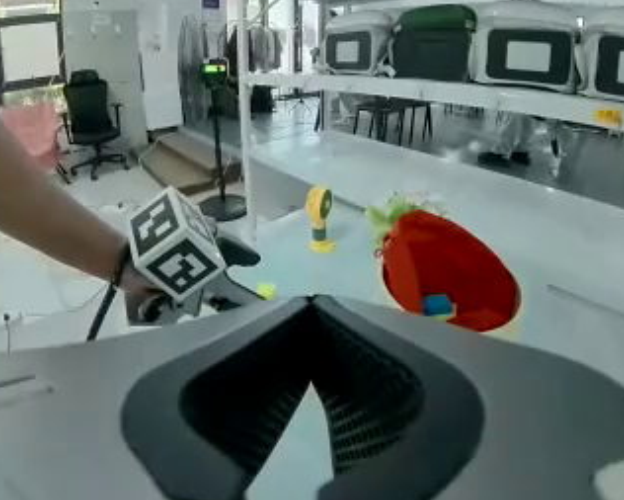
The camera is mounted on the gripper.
Tell me the distance between the camera and the spot at <145, 115>.
3.29 m

Tell me the distance between the camera and the spot at <407, 165>.
1.25 m

Tell me the distance between the camera and the spot at <220, 38>.
3.59 m

Tell me the distance between the camera and the spot at <309, 232>.
0.79 m

Tell me the distance between the camera and the spot at <382, 218>.
0.54 m

Tell me the distance between the camera and the spot at <544, 176>.
2.12 m

